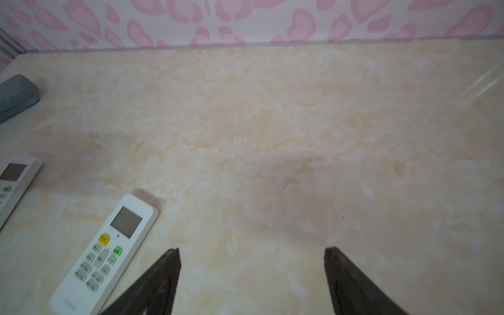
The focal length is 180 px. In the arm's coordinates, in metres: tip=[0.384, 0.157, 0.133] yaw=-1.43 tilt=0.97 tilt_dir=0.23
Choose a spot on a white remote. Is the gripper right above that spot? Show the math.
White remote: at (79, 297)
Spot straight below the gripper: (263, 258)
Error right in the picture: about -0.210 m
Error up in the picture: about -0.034 m
Picture right, in the arm's axes = (cos(yaw), sin(yaw)) = (cos(-1.43), sin(-1.43)) = (0.140, -0.990)
Picture up, in the arm's axes = (-sin(yaw), cos(yaw)) = (0.990, 0.140)
Move = error right * picture right + error up * picture up = -0.210 * (0.140, -0.990) + (-0.034) * (0.990, 0.140) = (-0.063, 0.203) m
Target = tip + move = (0.384, 0.157) + (-0.063, 0.203) = (0.321, 0.360) m
Distance to move = sqrt((-0.063)^2 + 0.203^2) = 0.213 m
Lined up (within 0.02 m)? 0.213 >= 0.02, so no
